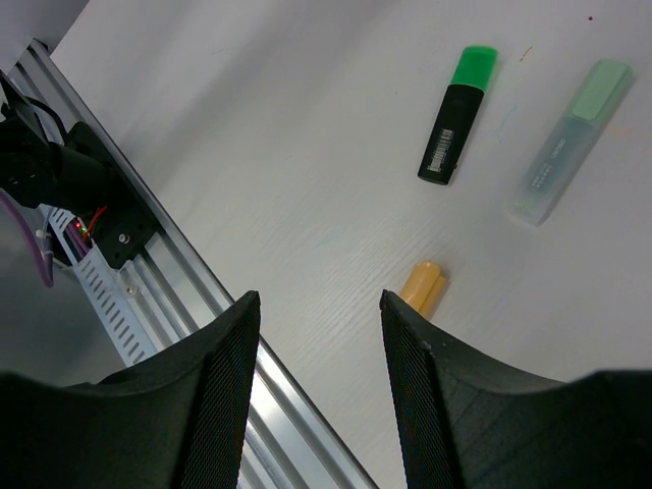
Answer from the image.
> Where does the orange cap sit, left or right, with respect to the gripper?
right
> What's the remaining forward stroke to the orange cap?
76 mm
> What is the fingertip distance to the black pen?
207 mm
> Report fingertip-to-pale green marker range.
213 mm
